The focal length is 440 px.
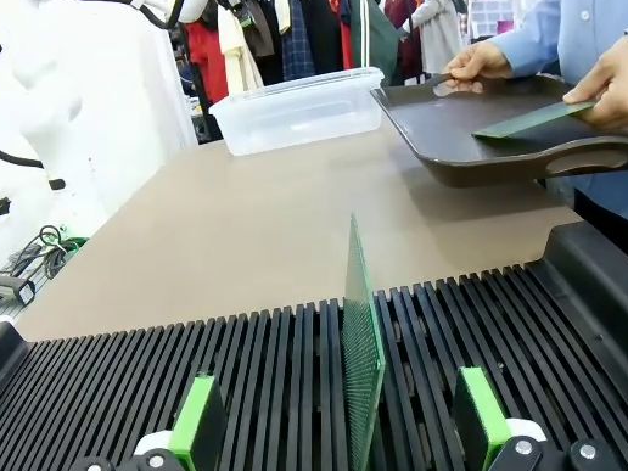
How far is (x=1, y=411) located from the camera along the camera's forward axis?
0.774 ft

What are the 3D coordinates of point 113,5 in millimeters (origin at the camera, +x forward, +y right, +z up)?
(1677, -919, 1057)

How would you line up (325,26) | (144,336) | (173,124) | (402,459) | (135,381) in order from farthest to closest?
(173,124), (325,26), (144,336), (135,381), (402,459)

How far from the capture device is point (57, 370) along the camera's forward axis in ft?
0.891

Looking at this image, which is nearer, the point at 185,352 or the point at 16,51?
the point at 185,352

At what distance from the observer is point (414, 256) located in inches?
13.93

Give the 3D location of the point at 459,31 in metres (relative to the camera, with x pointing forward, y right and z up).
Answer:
(2.907, 1.062, 1.534)

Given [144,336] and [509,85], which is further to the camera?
[509,85]

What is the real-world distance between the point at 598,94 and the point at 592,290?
22.3cm

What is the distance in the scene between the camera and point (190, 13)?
89.7 centimetres

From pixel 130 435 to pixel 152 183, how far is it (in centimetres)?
66.4

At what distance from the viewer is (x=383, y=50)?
1.785 m

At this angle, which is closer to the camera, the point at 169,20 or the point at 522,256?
the point at 522,256

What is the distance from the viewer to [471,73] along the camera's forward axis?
0.626 m

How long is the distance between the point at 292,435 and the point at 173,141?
2071 millimetres

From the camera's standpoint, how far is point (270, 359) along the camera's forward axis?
0.246m

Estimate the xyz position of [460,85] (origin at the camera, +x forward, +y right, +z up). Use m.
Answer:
(0.650, 0.232, 0.242)

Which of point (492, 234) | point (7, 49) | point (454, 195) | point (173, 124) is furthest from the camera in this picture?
point (173, 124)

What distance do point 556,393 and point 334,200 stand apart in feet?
1.188

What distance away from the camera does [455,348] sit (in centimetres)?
22.6

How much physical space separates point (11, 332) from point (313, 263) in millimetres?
272

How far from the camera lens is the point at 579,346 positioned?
7.99 inches

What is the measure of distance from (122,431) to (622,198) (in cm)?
52.1
